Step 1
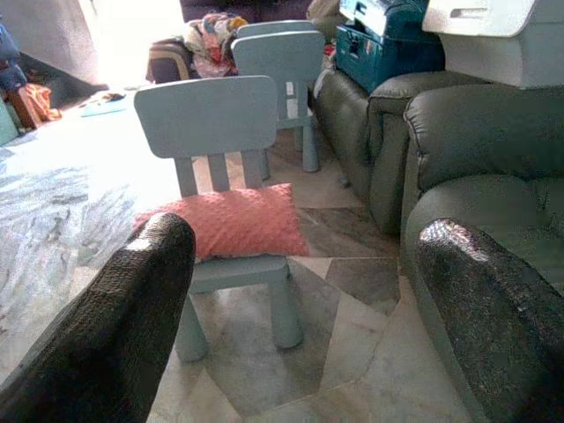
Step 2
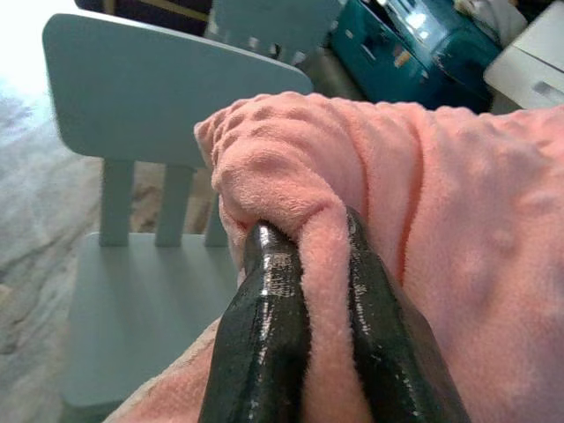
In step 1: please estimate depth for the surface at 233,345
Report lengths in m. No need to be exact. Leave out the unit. 0.97
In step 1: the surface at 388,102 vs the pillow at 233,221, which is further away surface at 388,102
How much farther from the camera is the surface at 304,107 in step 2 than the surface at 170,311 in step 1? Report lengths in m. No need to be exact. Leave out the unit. 0.03
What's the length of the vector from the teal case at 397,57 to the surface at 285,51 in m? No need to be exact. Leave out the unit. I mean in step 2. 0.35
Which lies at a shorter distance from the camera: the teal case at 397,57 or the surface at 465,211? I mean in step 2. surface at 465,211
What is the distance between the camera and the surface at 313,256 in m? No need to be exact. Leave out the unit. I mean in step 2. 0.06
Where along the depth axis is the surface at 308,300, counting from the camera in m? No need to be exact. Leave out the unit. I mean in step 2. 0.06
